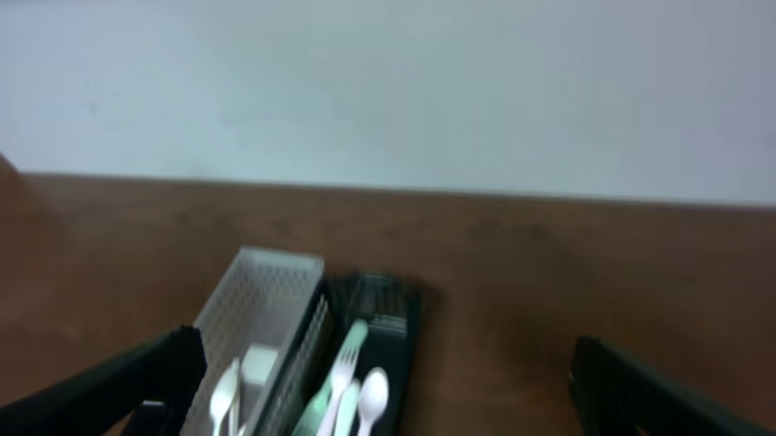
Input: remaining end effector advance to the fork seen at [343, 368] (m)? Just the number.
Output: 0.274
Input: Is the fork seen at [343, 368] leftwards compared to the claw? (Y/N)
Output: Y.
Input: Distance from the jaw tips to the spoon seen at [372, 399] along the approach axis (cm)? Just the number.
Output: 24.1
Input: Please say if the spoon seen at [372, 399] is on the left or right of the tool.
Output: left
